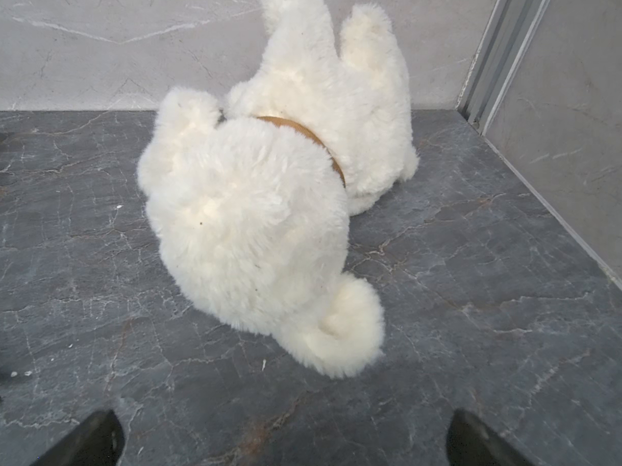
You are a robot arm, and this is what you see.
Straight-line range from the fingertips to the white plush dog seen at (x=256, y=188): 9 centimeters.
